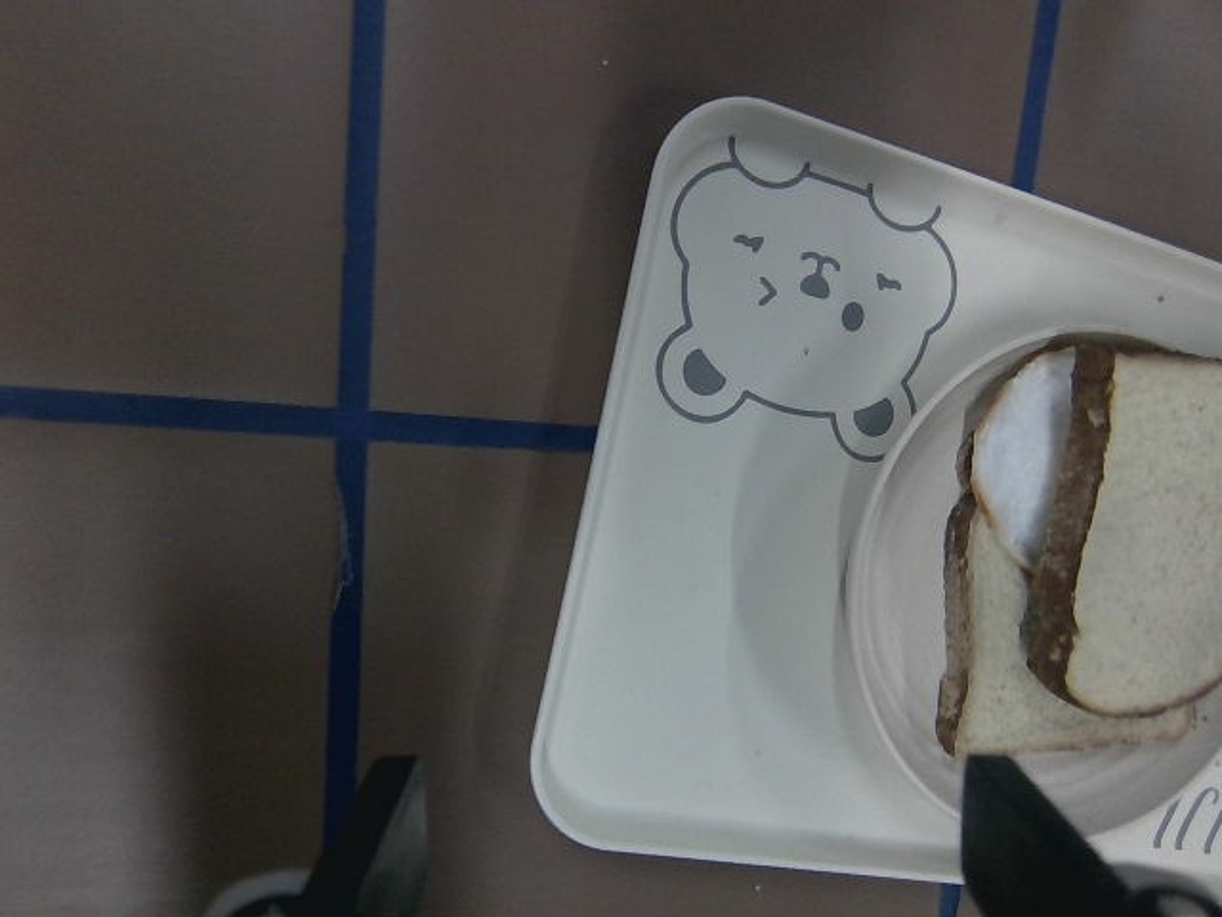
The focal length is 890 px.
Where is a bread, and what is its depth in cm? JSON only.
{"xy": [1121, 629], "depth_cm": 32.0}
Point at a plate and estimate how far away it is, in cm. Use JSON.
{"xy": [1110, 788], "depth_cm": 36.9}
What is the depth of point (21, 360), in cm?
26.0
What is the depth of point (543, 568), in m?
0.305
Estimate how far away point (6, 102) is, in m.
0.254
